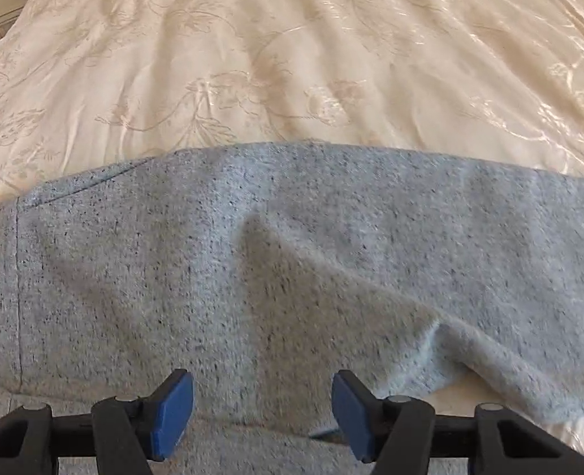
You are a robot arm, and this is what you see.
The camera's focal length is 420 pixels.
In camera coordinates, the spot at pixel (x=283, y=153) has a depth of 32.3 cm.
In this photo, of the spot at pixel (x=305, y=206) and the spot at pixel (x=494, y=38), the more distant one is the spot at pixel (x=494, y=38).
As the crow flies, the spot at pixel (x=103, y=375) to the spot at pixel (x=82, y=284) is 7.2 cm.
